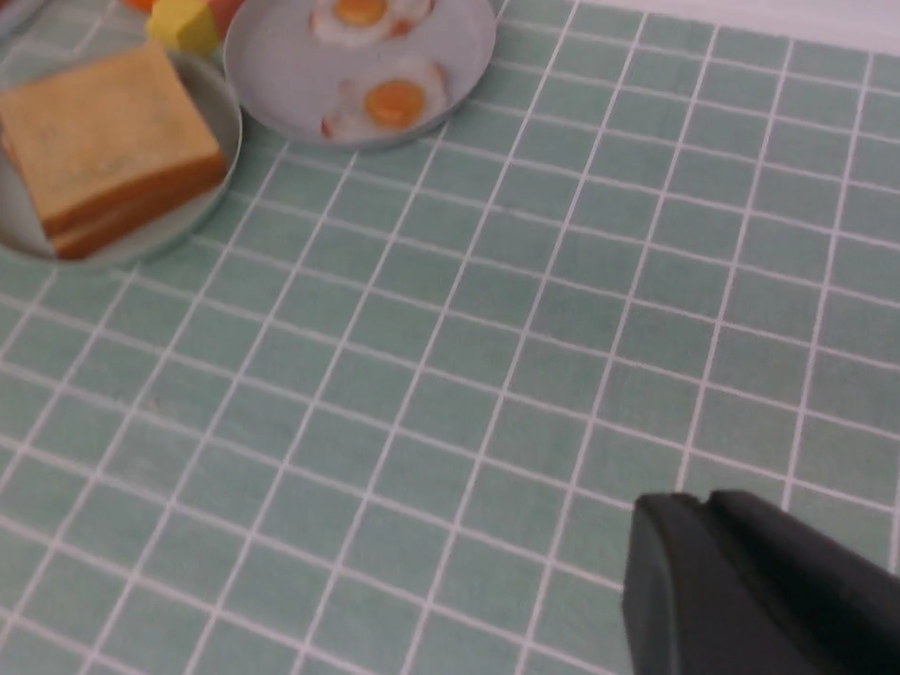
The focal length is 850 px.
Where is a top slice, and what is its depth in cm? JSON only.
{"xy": [107, 132], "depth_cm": 53.7}
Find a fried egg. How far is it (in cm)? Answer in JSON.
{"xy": [395, 97], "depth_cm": 57.9}
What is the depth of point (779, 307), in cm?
47.6
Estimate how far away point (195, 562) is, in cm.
44.1
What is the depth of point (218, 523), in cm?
45.1
